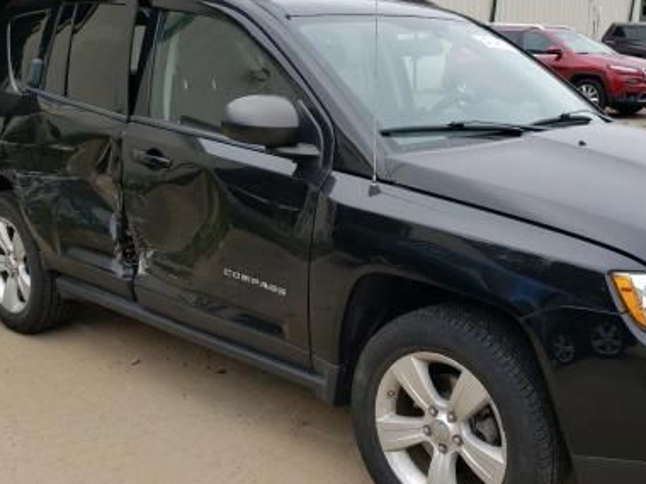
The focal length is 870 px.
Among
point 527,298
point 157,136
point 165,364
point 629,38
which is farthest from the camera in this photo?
point 629,38

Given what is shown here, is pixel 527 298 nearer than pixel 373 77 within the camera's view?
Yes

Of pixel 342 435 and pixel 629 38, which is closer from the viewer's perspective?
pixel 342 435

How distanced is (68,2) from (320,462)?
8.39 ft

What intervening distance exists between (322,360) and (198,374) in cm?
129

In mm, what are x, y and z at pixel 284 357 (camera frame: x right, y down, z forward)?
(-141, 436, 3304)

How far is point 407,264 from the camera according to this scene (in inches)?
109

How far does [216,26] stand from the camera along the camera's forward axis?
3581 millimetres

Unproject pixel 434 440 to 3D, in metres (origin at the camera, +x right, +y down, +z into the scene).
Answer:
(0.36, 0.65, 2.81)

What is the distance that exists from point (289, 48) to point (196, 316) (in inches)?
45.4

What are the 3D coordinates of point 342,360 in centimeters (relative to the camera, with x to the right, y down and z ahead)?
(7, 42, 311)

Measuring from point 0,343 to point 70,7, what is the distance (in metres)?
1.76

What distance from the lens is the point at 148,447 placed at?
11.7 feet

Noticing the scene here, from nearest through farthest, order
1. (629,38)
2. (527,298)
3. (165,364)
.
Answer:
(527,298)
(165,364)
(629,38)

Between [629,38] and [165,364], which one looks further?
[629,38]

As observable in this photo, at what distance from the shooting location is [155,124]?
3.73 meters

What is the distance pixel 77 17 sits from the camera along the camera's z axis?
432cm

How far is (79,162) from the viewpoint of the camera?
161 inches

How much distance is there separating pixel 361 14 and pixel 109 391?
6.69ft

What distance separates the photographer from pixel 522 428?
252 cm

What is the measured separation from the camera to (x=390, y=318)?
10.1 feet

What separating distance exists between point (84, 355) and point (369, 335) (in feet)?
6.52

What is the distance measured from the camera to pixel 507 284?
2.52 meters
